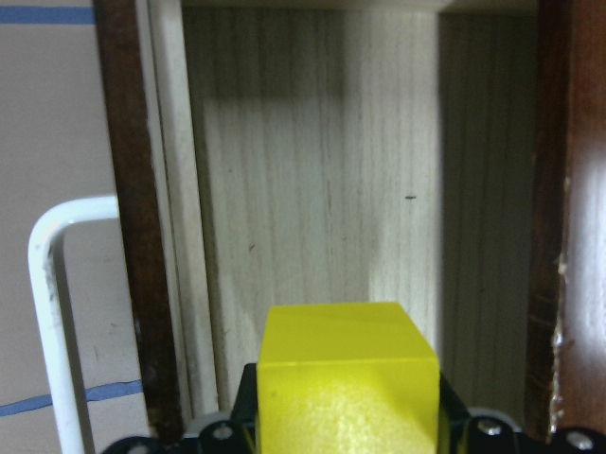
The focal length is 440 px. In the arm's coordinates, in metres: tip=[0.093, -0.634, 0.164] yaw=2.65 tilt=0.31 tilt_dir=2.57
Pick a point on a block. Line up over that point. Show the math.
Block: pixel (347, 373)
Where the gripper would land: (339, 386)
Error right in the image: about -0.010 m
Error up in the image: about 0.022 m
Image right, in the arm's axes = (cos(yaw), sin(yaw)) = (cos(2.65), sin(2.65)) = (-0.882, 0.472)
Image up, in the arm's axes = (-sin(yaw), cos(yaw)) = (-0.472, -0.882)
Move = error right * image right + error up * image up = -0.010 * (-0.882, 0.472) + 0.022 * (-0.472, -0.882) = (-0.002, -0.024) m
New position = tip + move = (0.093, -0.634) + (-0.002, -0.024) = (0.091, -0.658) m
Distance to move = sqrt((-0.002)^2 + (-0.024)^2) = 0.024 m
Lined up already (within 0.02 m)? 0.024 >= 0.02, so no
